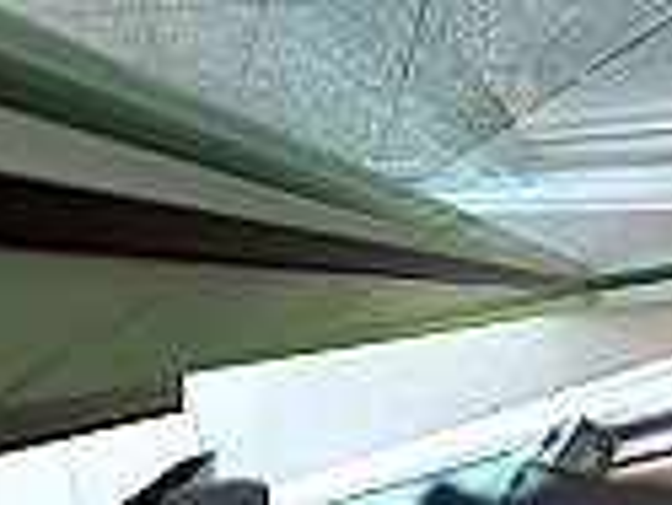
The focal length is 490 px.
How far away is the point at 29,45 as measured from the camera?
11.6cm

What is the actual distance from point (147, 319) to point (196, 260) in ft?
0.067

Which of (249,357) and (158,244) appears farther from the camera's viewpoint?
(249,357)

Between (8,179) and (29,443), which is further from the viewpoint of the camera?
(29,443)

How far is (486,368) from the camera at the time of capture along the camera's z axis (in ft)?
3.247

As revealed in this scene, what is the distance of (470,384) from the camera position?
100.1cm

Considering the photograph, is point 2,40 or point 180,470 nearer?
point 2,40

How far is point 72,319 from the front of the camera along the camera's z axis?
11.0 cm

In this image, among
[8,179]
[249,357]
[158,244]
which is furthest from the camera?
[249,357]

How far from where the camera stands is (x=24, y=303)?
100 millimetres

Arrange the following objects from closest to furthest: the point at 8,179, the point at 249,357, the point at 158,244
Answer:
1. the point at 8,179
2. the point at 158,244
3. the point at 249,357

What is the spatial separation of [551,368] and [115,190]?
953 millimetres

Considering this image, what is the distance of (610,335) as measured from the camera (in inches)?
34.75

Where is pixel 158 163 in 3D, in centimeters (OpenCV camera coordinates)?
(-5.1, -2.6, 13.7)

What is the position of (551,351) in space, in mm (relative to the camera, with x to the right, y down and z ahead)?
(396, 185, 928)

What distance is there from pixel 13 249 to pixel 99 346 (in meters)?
0.033

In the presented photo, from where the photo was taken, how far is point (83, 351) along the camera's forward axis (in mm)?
113

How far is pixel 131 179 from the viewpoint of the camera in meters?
0.123

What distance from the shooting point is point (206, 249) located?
135 mm

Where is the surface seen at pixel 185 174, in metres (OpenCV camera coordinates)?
(-0.045, -0.023, 0.143)

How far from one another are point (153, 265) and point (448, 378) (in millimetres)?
979
